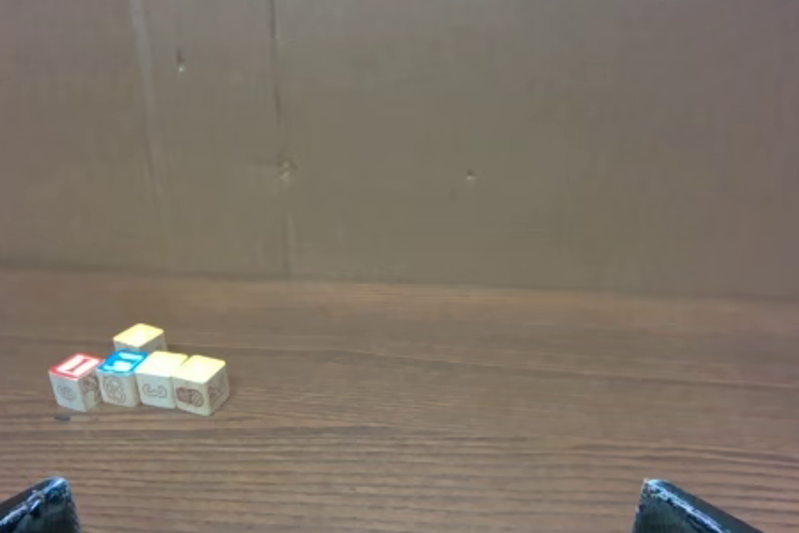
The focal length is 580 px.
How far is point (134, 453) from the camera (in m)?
0.388
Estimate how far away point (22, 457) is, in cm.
38.7
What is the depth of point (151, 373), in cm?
42.3
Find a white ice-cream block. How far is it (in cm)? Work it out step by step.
Pixel: (201, 382)
Opposite edges: (196, 355), (205, 415)
Span in the image = √((205 - 196)² + (415 - 355)²) = 61 px
Physical span ≈ 4.5 cm
Depth = focal length × physical span / span in the image = 580 × 4.5 / 61 = 42.8 cm
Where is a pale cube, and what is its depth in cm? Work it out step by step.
Pixel: (141, 338)
Opposite edges: (114, 338), (164, 338)
Span in the image = 164 - 114 = 50 px
Physical span ≈ 4.0 cm
Depth = focal length × physical span / span in the image = 580 × 4.0 / 50 = 46.4 cm
